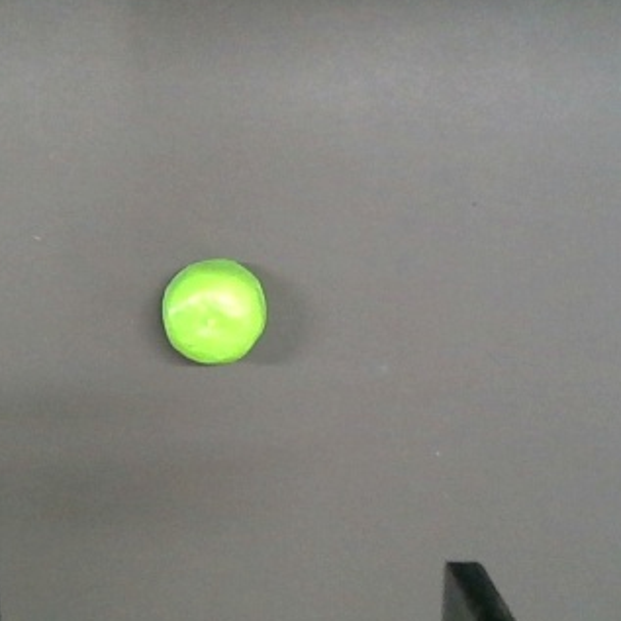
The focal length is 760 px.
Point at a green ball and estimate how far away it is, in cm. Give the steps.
Pixel: (214, 300)
Opposite edges: (214, 259), (214, 363)
Apparent size = 363 - 259 = 104 px
Actual size: about 7.5 cm
Distance from the camera = focal length * actual size / apparent size = 760 * 7.5 / 104 = 54.8 cm
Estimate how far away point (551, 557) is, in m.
0.646
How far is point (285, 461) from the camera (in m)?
0.628
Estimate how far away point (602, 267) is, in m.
0.597
